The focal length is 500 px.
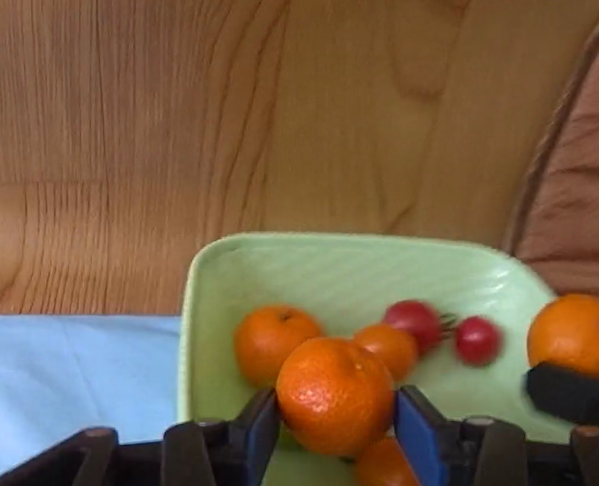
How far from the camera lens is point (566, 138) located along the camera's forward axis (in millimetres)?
265

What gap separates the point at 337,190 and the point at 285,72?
0.252 ft

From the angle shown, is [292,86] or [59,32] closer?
[59,32]

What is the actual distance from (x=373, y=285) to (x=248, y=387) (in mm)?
83

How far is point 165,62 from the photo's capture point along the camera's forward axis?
22.5 cm

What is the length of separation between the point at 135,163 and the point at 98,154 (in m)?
0.02

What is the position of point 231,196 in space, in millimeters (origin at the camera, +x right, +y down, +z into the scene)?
(-37, -26, 276)

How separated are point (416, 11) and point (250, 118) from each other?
0.10 meters

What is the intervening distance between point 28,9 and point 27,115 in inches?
2.23

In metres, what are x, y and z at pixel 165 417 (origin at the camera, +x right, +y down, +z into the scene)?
(-0.058, 0.073, 0.200)

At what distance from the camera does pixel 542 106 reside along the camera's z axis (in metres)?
0.26

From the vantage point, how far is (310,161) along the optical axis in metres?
0.27

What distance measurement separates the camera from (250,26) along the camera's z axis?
0.22 m

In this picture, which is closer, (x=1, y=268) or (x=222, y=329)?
(x=222, y=329)

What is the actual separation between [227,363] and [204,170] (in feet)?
0.36

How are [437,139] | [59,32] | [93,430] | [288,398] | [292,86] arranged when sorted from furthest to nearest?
[437,139], [292,86], [59,32], [288,398], [93,430]

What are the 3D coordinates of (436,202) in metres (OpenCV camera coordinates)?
(0.083, -0.025, 0.298)

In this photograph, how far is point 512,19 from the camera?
227 mm

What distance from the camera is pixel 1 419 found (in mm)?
180

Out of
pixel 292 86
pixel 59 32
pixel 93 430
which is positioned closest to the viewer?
pixel 93 430

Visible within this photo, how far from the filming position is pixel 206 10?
210 mm

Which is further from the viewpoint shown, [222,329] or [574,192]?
[574,192]

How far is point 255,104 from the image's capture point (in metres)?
0.25
